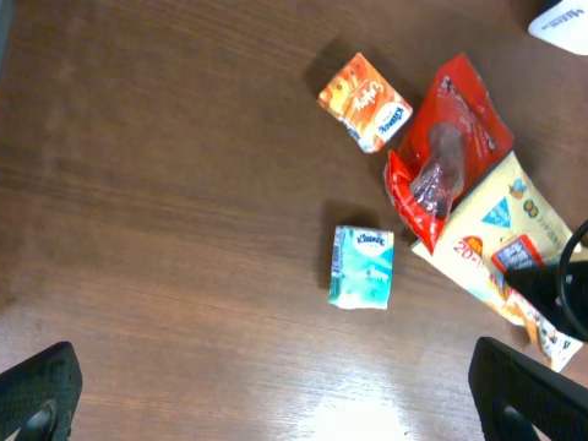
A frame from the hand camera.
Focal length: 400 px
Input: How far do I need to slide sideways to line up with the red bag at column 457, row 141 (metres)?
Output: right 0.168 m
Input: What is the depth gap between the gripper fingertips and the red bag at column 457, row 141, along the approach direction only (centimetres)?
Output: 29.4 cm
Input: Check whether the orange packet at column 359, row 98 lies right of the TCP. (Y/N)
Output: Y
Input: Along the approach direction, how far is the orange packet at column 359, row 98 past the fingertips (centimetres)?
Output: 29.3 cm
